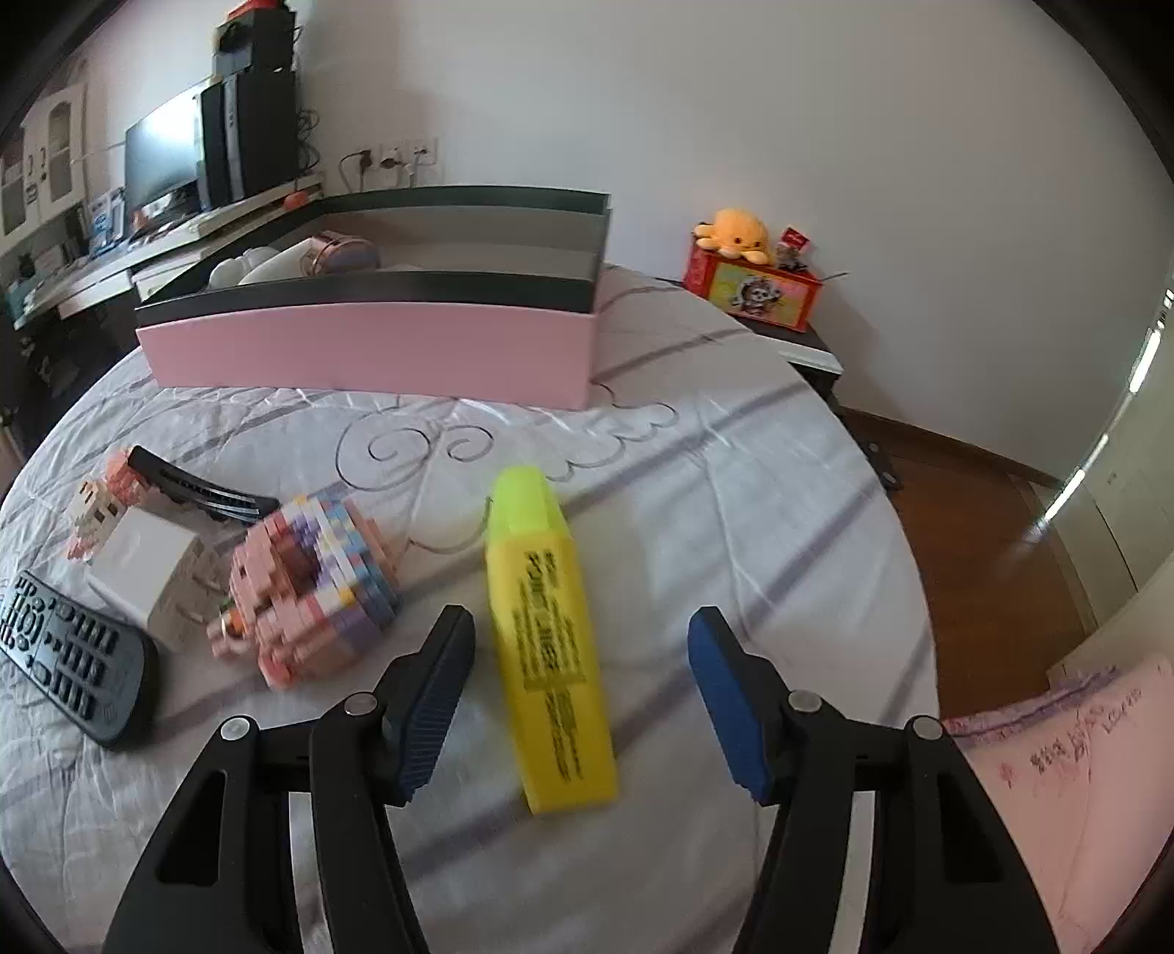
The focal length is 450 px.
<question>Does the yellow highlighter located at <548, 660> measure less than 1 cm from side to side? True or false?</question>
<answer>False</answer>
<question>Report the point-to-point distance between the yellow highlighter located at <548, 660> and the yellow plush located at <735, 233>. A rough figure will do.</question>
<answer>My estimate is 113 cm.</answer>
